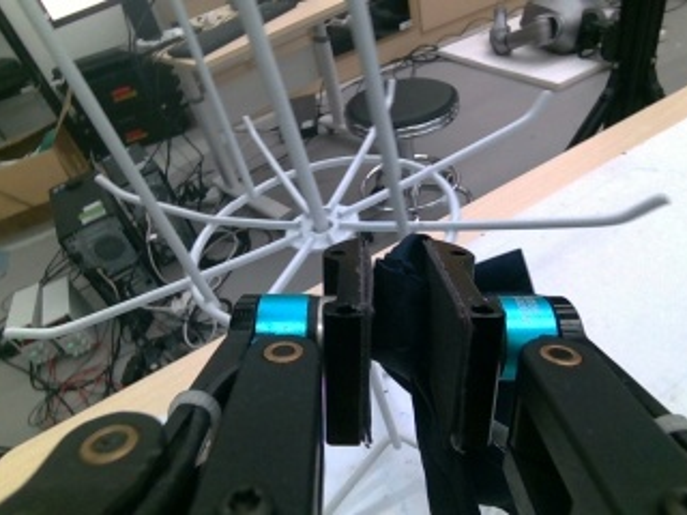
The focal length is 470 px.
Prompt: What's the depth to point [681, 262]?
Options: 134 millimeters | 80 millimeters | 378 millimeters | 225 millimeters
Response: 378 millimeters

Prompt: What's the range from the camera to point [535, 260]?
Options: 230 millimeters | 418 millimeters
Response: 418 millimeters

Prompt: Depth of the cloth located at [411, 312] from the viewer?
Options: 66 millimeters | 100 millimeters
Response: 100 millimeters

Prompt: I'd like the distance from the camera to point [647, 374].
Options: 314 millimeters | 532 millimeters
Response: 314 millimeters

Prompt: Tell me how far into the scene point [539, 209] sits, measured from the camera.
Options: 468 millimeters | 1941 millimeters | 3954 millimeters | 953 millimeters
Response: 468 millimeters

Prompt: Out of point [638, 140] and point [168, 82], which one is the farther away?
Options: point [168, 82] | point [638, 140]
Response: point [168, 82]

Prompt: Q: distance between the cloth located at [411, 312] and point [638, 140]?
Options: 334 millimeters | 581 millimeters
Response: 581 millimeters

